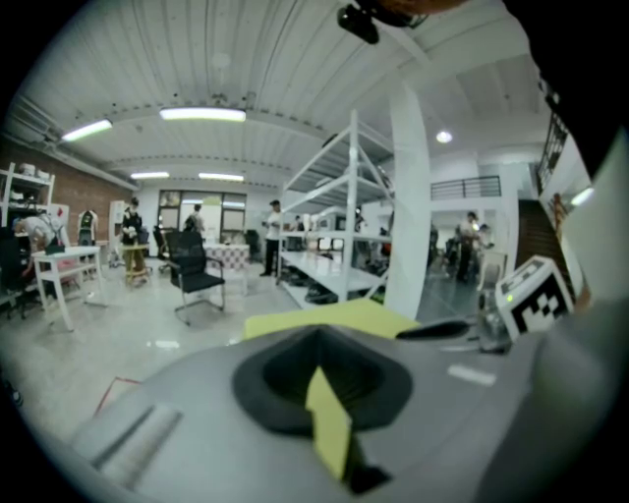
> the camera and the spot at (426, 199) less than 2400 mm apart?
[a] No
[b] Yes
[b] Yes
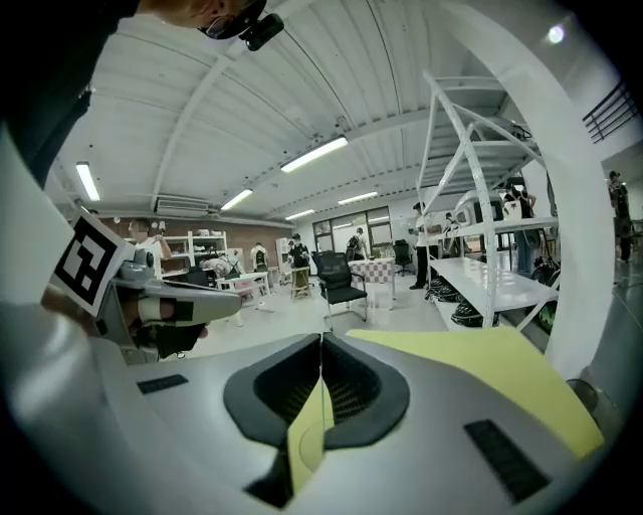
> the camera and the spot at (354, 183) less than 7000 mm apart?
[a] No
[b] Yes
[b] Yes
